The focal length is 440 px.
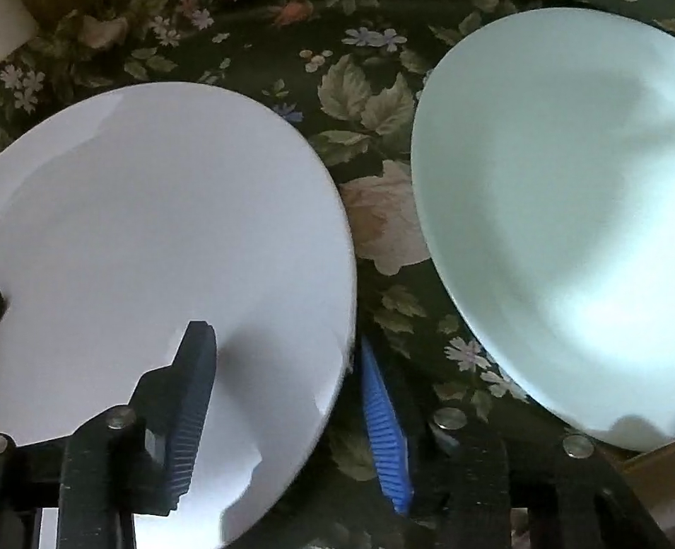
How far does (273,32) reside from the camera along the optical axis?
190 millimetres

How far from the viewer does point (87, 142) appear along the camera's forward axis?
160 millimetres

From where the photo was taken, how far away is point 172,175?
14.9cm

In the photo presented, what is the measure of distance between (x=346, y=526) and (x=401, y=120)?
0.463 ft

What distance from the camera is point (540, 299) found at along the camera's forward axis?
4.97 inches

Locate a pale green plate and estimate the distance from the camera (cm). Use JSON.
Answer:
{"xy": [610, 221], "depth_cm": 13.2}

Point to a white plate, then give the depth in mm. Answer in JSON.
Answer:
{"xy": [129, 221], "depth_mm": 147}

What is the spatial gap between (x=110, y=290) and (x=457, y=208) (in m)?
0.12

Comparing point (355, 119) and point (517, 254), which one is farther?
point (355, 119)

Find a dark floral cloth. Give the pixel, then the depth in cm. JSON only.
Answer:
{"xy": [292, 43], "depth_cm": 18.3}

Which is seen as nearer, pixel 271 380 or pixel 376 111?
pixel 271 380

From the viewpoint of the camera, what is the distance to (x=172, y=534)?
90 mm

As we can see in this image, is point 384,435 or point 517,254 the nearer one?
point 384,435

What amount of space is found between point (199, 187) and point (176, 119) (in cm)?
3.4

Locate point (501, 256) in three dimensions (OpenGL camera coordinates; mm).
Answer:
(52, 5, -133)

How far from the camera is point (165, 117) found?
15.5 cm

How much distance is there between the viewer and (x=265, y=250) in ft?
0.42

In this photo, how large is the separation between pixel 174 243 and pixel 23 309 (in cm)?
7.2

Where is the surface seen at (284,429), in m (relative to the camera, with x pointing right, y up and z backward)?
(-0.012, -0.038, -0.101)

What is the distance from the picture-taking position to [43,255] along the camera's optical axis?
0.486 feet
